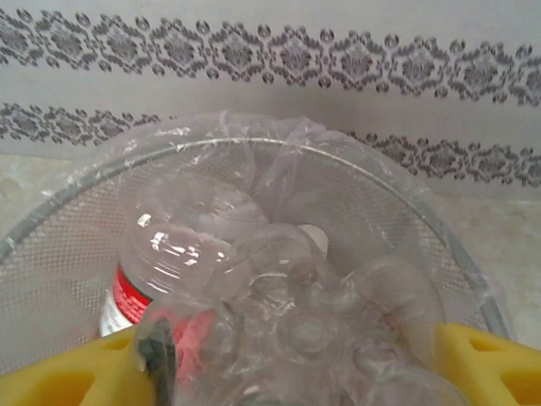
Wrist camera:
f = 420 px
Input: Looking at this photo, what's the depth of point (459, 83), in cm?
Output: 39.9 cm.
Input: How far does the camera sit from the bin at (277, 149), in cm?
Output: 25.5 cm.
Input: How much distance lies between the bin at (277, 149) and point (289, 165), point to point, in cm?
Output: 1.3 cm.
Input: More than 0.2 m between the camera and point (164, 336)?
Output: No.
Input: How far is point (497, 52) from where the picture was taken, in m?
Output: 0.362 m.
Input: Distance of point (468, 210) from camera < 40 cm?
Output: No.
